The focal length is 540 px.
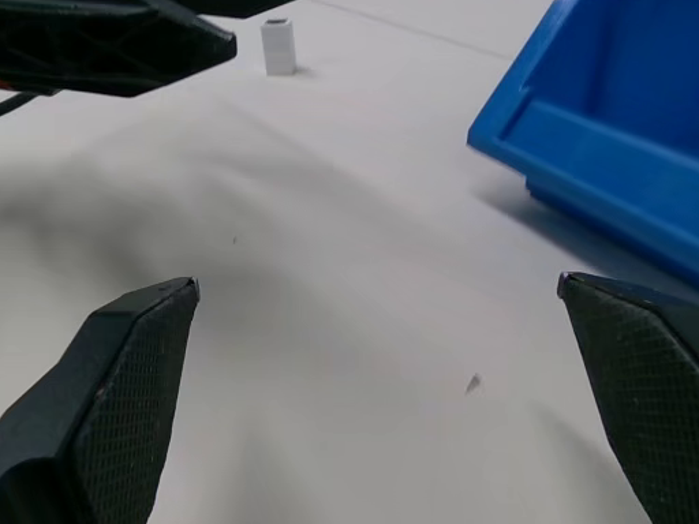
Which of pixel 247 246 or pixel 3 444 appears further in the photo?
pixel 247 246

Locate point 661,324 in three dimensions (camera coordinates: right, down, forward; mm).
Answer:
(43, 9, 76)

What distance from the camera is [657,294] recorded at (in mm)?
86

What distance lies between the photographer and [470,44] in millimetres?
393

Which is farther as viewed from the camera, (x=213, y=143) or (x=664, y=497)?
(x=213, y=143)

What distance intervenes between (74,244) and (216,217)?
57 mm

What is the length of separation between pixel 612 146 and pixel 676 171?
0.021m

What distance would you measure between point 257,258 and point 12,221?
0.115 m

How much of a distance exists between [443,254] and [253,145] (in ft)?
0.414

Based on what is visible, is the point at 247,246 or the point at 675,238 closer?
the point at 675,238

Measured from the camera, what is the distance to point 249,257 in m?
0.198

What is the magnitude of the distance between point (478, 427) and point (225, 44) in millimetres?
110

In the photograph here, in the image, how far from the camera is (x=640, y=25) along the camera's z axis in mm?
203

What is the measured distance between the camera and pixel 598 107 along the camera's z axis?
0.696ft

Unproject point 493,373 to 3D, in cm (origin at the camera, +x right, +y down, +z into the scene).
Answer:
(4.0, 3.1, 15.3)

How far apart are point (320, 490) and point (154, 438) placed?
61 millimetres

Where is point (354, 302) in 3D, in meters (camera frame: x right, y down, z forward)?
(0.001, 0.013, 0.177)

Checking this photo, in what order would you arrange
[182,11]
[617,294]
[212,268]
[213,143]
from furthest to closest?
1. [213,143]
2. [212,268]
3. [182,11]
4. [617,294]

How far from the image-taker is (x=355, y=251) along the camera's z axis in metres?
0.199

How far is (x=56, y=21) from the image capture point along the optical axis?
0.370 feet

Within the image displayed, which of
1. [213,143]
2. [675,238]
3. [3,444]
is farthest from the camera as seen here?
[213,143]

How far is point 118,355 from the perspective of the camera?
0.225 ft

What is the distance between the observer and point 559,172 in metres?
0.178
